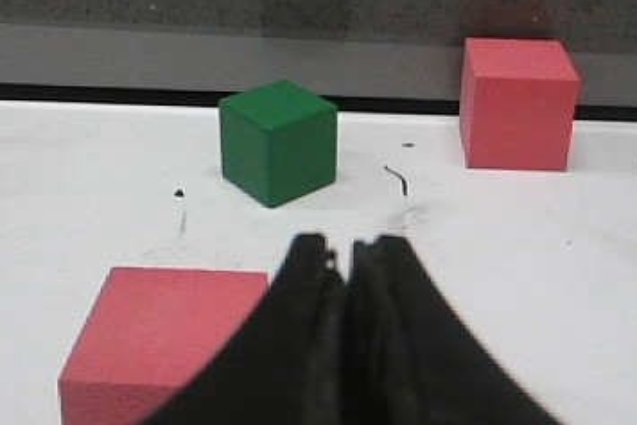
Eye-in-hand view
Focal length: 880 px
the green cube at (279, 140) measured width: 6 cm.
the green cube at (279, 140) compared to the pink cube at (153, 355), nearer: The pink cube.
